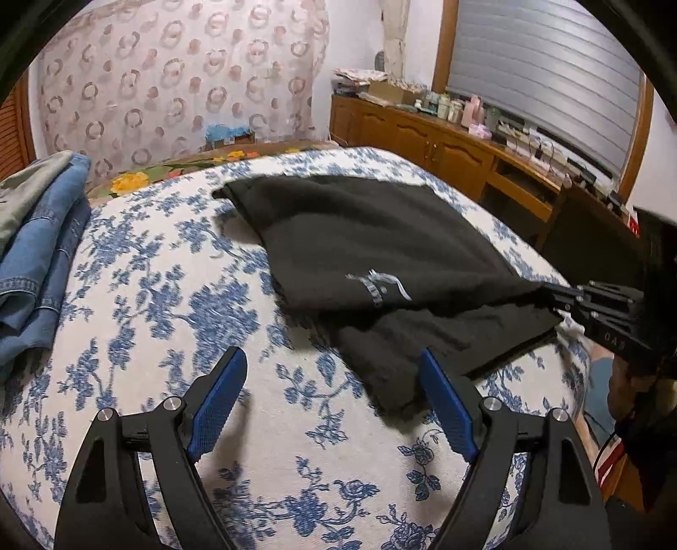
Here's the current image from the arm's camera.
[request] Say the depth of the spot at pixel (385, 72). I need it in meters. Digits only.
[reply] 1.46
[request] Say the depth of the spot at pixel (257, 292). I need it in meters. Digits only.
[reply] 0.17
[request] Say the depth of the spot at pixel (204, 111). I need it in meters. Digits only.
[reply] 1.34
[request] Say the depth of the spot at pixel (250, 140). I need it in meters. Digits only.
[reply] 1.46
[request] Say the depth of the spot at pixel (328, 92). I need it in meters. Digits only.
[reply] 1.66
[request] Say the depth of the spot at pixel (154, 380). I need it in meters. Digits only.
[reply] 0.12
